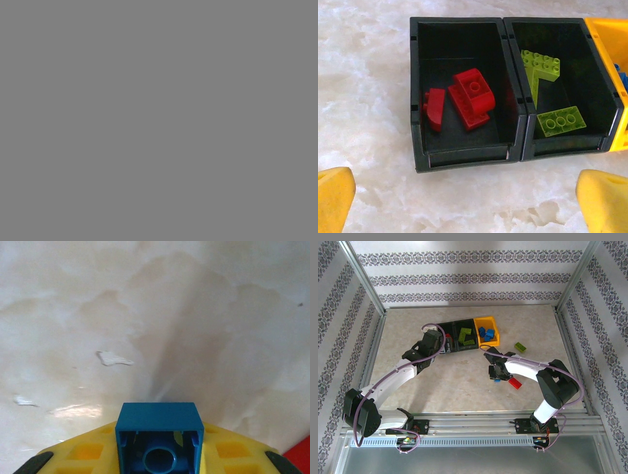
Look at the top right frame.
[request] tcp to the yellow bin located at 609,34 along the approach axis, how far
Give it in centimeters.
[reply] Close to 27.5 cm.
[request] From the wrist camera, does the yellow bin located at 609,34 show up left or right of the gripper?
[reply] Should be right.
